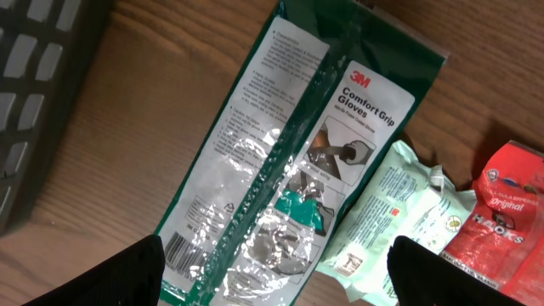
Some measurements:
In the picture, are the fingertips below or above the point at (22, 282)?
Above

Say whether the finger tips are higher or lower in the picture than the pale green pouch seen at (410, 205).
Lower

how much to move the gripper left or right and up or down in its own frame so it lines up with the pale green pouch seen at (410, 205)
Right: 10.7 centimeters, down: 5.8 centimeters

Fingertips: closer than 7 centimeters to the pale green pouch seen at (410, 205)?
No

